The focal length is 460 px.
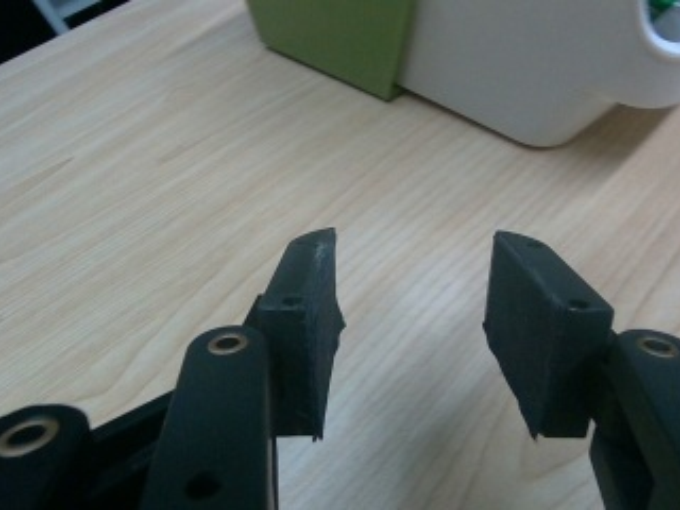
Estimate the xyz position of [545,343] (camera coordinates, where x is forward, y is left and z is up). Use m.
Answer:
(0.075, -0.034, -0.015)

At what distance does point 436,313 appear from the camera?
0.516ft

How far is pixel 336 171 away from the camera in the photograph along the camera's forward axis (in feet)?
0.704

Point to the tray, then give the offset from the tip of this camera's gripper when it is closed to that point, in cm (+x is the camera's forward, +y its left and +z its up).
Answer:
(536, 73), offset (5.0, -5.4, 7.4)

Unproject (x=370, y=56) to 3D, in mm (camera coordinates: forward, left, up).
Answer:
(220, -15, 95)

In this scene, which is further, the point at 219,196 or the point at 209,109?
the point at 209,109

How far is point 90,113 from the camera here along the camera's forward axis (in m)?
0.306

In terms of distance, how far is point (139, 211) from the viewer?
23.1cm

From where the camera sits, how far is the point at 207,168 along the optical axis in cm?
23.9

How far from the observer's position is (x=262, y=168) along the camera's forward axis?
228mm

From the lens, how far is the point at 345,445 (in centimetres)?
13.8

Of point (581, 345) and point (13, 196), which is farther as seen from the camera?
point (13, 196)

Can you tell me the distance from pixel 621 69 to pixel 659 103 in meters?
0.017

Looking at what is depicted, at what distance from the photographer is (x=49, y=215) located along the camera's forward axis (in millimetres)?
246

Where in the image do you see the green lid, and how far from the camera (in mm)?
(347,37), 225 mm

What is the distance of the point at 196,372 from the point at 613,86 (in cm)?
14.9

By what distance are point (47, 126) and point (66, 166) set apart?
0.058 metres

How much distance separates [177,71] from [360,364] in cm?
25.4

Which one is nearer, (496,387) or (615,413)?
(615,413)
